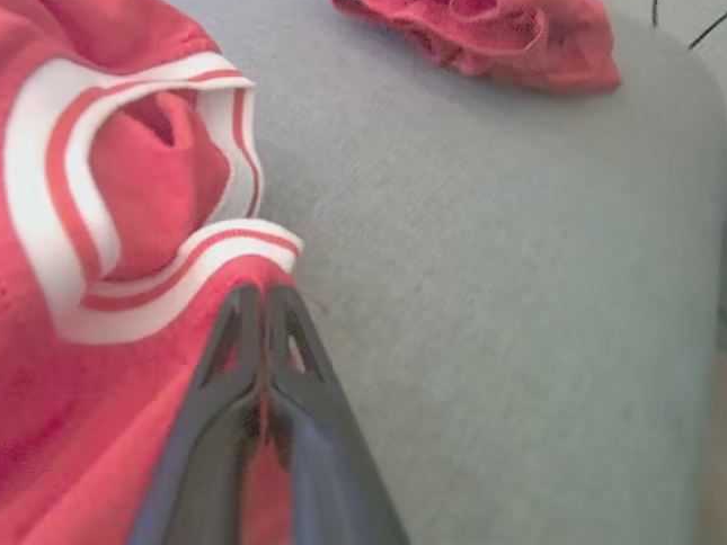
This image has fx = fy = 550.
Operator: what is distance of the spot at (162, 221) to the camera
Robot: The camera is 11.7 centimeters from the spot at (162, 221).
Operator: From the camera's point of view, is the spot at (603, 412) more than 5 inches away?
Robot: Yes.
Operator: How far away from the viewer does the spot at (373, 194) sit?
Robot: Close to 24.5 centimeters.
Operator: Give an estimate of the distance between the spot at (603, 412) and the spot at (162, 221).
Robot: They're about 17.3 centimeters apart.
